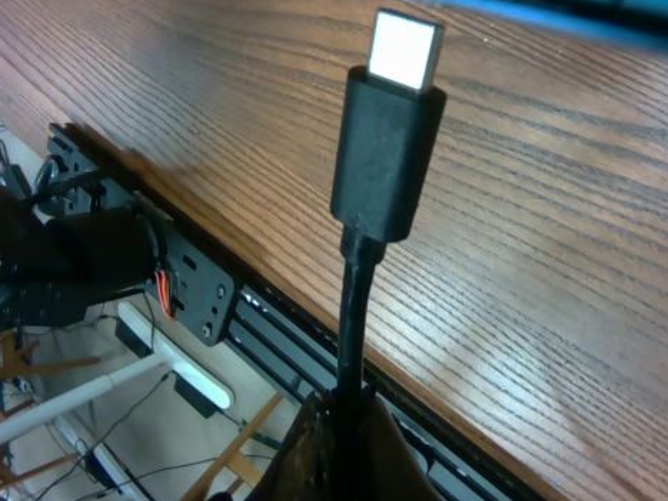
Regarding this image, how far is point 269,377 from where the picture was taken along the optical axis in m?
0.348

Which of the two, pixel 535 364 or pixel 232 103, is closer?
pixel 535 364

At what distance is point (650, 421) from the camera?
22.8cm

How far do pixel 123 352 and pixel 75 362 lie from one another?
1.425ft

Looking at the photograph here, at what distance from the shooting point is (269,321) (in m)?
0.335

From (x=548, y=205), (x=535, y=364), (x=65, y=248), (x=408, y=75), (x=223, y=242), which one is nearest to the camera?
(x=408, y=75)

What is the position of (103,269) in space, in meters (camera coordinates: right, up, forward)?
(-0.155, -0.013, 0.319)

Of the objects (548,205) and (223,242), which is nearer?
(548,205)

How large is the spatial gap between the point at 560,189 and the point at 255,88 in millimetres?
205

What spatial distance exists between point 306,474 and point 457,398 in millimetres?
246

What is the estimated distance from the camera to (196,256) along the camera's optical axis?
34.6cm

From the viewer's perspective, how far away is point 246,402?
1.808 m

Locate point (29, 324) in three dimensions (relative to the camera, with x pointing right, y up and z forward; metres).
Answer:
(-0.180, -0.044, 0.282)

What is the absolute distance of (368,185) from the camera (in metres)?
0.078

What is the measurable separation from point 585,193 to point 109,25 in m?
0.379

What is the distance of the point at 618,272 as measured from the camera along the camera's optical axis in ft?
0.726

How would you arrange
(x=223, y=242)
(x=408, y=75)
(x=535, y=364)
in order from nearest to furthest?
(x=408, y=75)
(x=535, y=364)
(x=223, y=242)

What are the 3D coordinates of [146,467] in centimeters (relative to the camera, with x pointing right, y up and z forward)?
(-92.4, -107.2, 233.3)

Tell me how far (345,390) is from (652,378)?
21.2cm

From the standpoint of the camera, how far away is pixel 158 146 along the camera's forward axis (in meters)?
0.384

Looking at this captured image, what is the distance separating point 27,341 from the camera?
267.3 cm

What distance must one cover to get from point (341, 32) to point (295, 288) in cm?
17.2

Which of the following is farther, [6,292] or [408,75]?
[6,292]
